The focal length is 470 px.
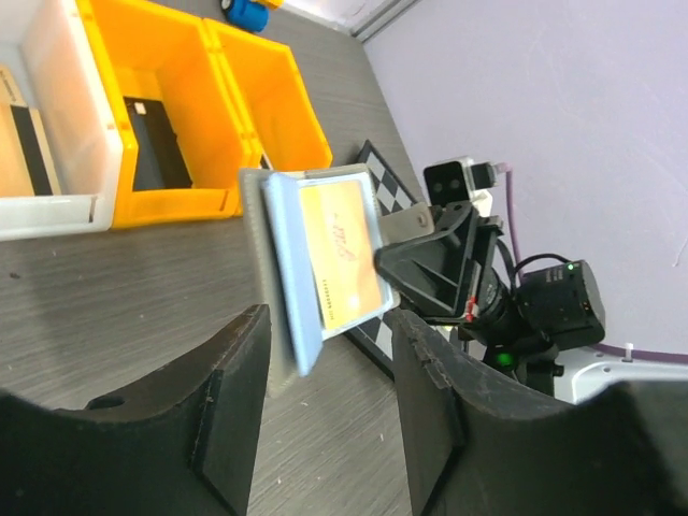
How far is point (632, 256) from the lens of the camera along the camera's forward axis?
697 mm

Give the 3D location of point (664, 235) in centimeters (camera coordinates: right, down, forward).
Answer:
(46.4, -3.2, 67.1)

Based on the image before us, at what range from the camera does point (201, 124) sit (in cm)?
43.3

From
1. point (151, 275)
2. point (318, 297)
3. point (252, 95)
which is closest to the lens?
point (318, 297)

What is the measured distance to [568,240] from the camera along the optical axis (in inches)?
29.25

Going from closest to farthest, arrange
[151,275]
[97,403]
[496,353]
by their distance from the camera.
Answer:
[97,403] → [151,275] → [496,353]

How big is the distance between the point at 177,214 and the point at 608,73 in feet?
2.114

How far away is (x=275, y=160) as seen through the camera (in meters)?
0.542

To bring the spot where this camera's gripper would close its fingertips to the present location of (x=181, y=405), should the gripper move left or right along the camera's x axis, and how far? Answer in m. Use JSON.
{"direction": "left", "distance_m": 0.020}

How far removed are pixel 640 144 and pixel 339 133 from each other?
43.6cm

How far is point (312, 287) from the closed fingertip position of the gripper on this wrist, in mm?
103

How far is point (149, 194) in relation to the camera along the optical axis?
1.178ft

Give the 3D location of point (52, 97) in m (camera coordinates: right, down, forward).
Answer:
(-0.220, -0.121, 0.344)

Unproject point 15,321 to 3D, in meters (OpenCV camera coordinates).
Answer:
(-0.217, 0.042, 0.301)

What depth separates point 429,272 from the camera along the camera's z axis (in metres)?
0.345

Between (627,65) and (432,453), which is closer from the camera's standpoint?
(432,453)

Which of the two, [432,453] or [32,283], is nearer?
[432,453]

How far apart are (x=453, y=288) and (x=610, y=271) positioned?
0.493m

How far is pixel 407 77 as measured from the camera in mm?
850

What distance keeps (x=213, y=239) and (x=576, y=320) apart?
332mm

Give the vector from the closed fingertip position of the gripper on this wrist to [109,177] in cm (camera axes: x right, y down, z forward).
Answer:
(-15.9, -7.5, 17.2)

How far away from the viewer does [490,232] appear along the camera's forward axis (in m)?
0.378

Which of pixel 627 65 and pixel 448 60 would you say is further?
pixel 448 60

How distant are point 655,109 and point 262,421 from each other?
66.7cm

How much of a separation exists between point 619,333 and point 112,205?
729 millimetres

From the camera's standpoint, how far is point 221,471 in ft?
0.281

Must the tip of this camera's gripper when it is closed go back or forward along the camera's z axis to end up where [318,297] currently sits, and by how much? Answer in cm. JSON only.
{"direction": "forward", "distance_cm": 12.5}
